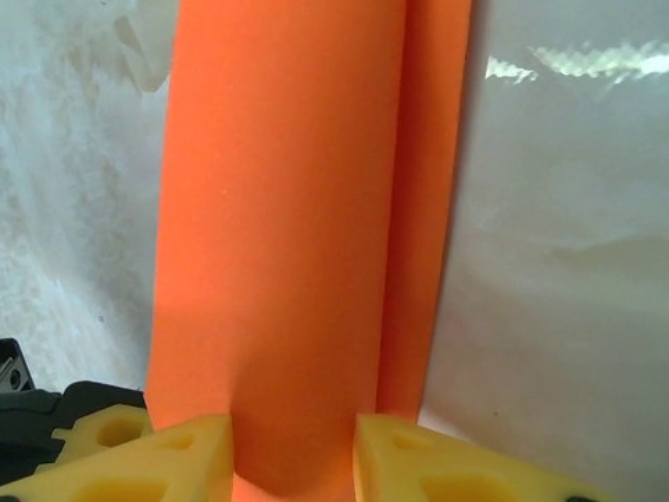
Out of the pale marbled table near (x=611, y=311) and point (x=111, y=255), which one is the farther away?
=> Point (x=111, y=255) sits farther back.
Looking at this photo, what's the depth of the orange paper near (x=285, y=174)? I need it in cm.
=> Depth: 7.8 centimetres.
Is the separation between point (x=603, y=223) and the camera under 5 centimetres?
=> no
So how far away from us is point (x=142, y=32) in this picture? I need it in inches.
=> About 5.2 inches from the camera.
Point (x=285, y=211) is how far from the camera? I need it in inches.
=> Looks like 3.1 inches.
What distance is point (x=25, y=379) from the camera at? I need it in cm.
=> The camera is 15.7 centimetres from point (x=25, y=379).
